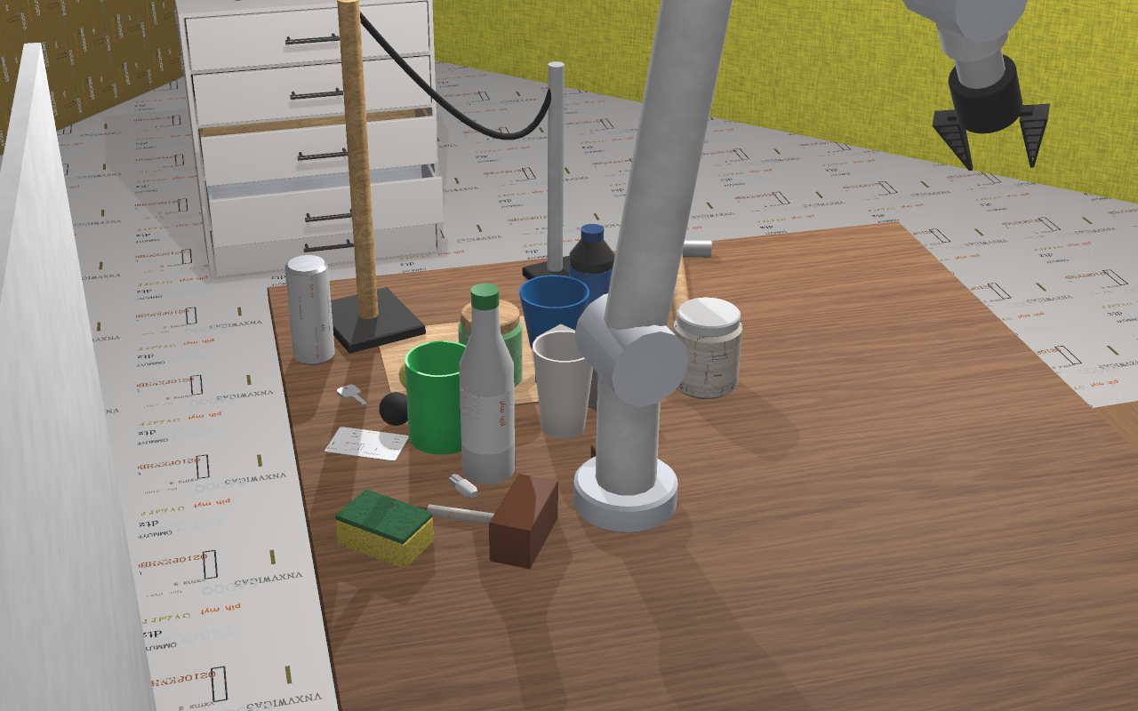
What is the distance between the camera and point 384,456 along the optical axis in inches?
67.62

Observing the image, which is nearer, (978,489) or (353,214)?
(978,489)

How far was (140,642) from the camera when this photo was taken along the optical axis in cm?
225.2

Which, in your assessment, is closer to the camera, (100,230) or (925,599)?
(925,599)

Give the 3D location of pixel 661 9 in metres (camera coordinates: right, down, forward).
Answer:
(0.086, -0.320, 1.376)

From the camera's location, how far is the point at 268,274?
3.846 m

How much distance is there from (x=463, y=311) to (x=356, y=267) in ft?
0.652

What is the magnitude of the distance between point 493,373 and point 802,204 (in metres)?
2.790

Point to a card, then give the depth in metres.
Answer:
(367, 443), 1.739 metres

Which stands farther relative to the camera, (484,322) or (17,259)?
(484,322)

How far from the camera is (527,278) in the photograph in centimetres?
209.6

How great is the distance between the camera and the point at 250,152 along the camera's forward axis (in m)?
3.610

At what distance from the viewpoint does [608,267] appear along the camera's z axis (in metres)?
1.960

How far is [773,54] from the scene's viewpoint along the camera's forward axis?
4638mm

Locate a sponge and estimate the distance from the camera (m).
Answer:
(384, 528), 1.536 m

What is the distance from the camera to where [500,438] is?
1.648 m

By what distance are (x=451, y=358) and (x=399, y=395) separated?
76 mm

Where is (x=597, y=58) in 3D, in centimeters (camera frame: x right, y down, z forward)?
(9.6, -99.0, 495.5)

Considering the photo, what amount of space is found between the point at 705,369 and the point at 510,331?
0.240 meters
